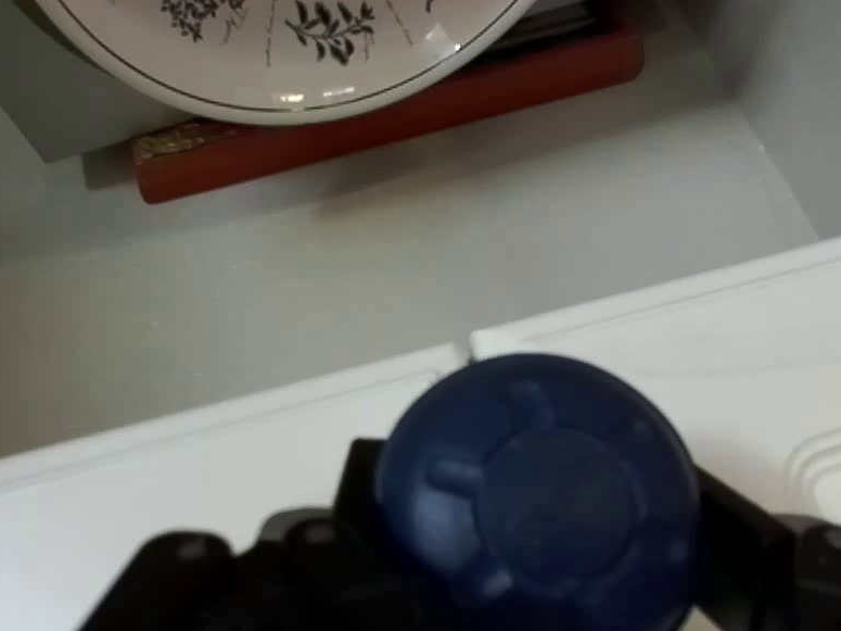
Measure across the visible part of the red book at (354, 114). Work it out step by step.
Physical size ≈ 43.5 cm
Endpoints: (136, 172), (639, 40)
Apparent size = √((639 - 136)² + (172 - 40)²) = 520 px
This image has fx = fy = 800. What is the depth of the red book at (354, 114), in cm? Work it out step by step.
Depth = focal length × physical size / apparent size = 800 × 43.5 / 520 = 66.9 cm
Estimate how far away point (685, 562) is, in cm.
12.9
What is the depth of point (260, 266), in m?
0.653
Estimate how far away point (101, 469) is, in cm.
21.8
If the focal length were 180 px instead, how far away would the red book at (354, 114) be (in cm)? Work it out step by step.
Depth = focal length × physical size / apparent size = 180 × 43.5 / 520 = 15.1 cm
